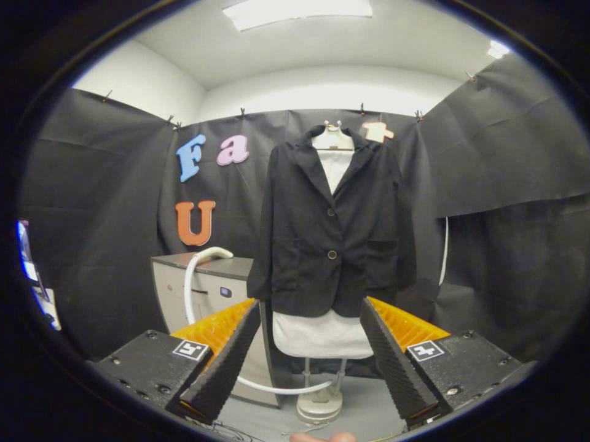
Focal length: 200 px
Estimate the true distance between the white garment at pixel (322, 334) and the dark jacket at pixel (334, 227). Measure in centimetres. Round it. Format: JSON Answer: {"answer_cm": 34}
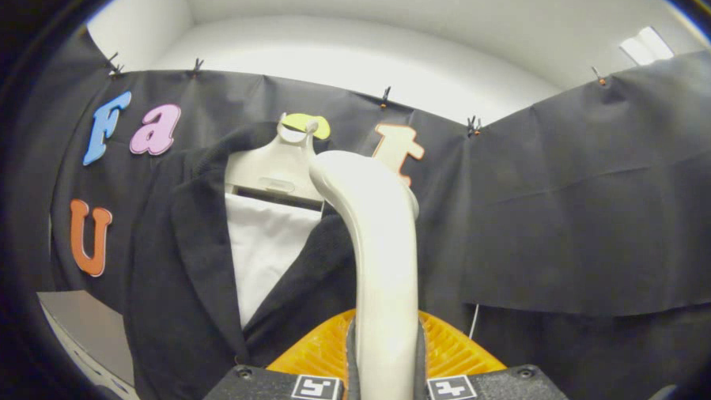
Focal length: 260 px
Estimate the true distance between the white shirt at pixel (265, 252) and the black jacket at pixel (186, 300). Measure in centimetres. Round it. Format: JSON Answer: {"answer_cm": 12}
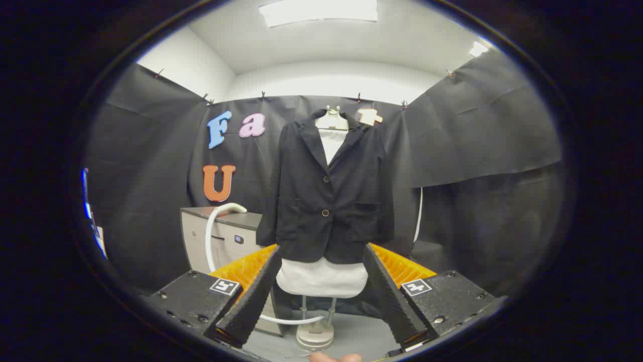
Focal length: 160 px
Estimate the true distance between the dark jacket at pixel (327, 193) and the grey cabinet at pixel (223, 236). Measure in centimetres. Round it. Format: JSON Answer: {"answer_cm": 46}
